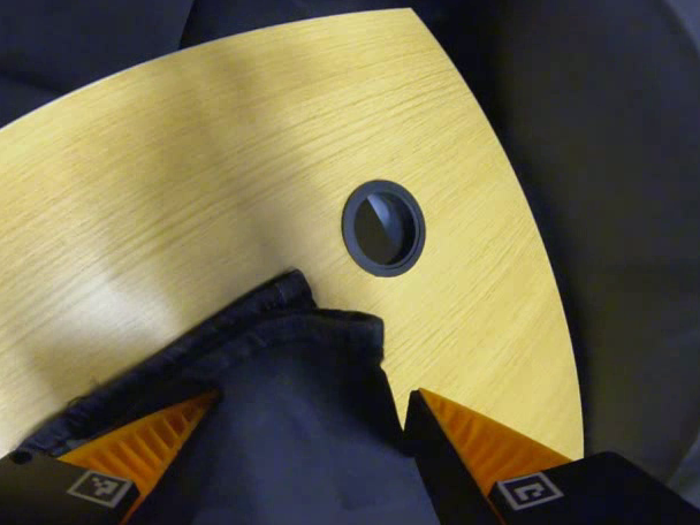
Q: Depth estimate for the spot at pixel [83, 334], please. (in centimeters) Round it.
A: 12
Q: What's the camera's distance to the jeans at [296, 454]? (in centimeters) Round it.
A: 15
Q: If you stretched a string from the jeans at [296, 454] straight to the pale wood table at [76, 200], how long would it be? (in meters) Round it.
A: 0.17
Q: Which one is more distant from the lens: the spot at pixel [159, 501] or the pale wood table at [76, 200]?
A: pale wood table at [76, 200]
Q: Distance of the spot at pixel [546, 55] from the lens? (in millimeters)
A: 189
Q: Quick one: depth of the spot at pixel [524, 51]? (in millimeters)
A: 200
